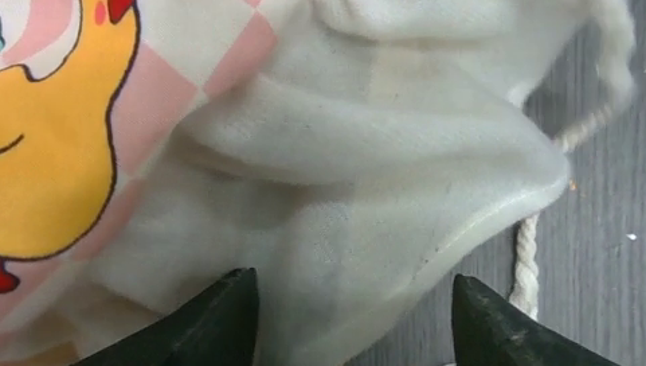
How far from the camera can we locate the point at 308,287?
12.4 centimetres

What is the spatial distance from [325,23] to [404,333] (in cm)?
14.5

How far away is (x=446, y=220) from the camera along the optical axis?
12.3 cm

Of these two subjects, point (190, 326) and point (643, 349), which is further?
point (643, 349)

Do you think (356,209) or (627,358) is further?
(627,358)

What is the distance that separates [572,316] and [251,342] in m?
0.135

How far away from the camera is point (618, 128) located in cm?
20.6

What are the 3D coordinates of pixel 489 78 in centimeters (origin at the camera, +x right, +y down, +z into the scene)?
(3.5, -2.2, 12.1)

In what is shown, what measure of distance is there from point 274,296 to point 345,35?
0.190 feet

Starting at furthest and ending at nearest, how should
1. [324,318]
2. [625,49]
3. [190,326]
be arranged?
[625,49], [324,318], [190,326]

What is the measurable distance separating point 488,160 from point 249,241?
0.054 meters

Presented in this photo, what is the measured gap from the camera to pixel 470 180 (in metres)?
0.122

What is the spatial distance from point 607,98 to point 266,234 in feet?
0.485

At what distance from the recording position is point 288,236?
12.4cm

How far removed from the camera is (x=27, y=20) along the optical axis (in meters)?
0.113

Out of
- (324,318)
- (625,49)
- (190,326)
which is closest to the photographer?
(190,326)

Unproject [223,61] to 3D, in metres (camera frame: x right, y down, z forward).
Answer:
(-0.015, -0.019, 0.092)

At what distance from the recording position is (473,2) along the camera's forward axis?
0.109m

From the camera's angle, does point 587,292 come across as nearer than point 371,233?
No

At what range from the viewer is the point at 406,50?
111 mm

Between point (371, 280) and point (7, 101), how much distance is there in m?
0.074

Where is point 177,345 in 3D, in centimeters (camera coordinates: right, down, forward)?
(-2.3, 2.6, 9.4)

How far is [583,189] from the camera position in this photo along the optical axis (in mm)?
208
